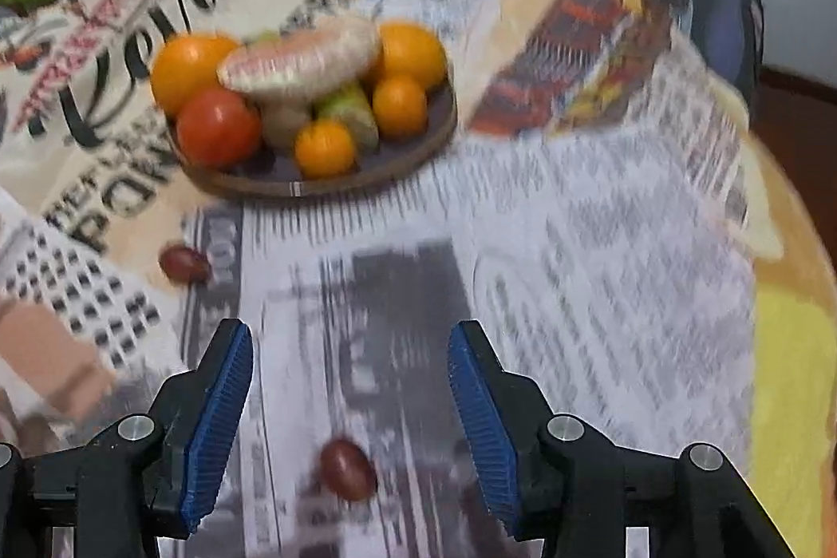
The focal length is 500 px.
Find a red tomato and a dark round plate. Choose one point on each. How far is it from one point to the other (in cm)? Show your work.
Red tomato: at (216, 126), depth: about 25.7 cm
Dark round plate: at (270, 177), depth: about 28.4 cm
Offset in the image plane: about 3.7 cm
Depth offset = 28.4 - 25.7 = 2.7 cm
Distance = sqrt(offset in the image plane^2 + depth offset^2) = sqrt(3.7^2 + 2.7^2) = 4.6 cm
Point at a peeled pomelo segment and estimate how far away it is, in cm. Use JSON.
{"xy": [305, 65], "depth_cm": 26.8}
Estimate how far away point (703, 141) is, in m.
0.282
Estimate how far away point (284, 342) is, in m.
0.223
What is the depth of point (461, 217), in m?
0.266
